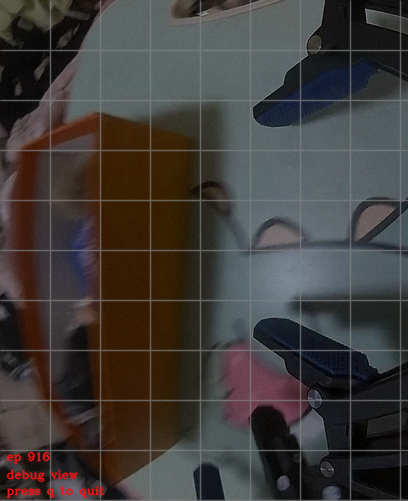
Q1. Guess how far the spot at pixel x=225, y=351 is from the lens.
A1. around 173 mm

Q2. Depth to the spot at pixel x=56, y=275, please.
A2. around 238 mm

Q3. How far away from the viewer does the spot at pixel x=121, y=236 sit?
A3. around 134 mm

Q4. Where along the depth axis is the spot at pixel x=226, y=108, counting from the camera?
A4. around 151 mm

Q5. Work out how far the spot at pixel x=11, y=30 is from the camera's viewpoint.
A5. around 631 mm

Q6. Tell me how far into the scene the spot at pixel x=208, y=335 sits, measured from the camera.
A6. around 179 mm

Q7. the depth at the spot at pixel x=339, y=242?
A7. around 125 mm

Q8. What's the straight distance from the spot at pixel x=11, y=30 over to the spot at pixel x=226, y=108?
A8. around 1180 mm

